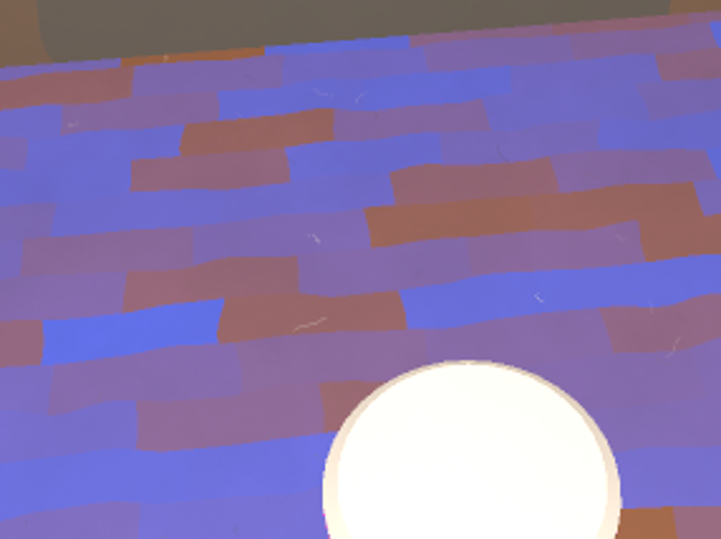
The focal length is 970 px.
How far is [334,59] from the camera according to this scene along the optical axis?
50.9 cm

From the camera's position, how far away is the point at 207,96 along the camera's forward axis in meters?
0.49

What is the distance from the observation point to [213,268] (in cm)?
42.5

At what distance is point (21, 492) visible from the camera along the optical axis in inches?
14.24

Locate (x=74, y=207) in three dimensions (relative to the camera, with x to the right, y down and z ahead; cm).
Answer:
(-12.9, -2.7, 45.2)

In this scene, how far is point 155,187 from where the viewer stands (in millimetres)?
457

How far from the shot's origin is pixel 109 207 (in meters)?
0.45

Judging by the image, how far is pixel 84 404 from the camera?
0.38m

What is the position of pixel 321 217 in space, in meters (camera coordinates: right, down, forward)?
(-0.017, -0.023, 0.440)

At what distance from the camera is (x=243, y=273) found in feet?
1.38

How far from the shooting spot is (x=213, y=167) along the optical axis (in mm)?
464

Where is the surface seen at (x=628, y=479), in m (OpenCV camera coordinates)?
(0.099, 0.078, 0.349)
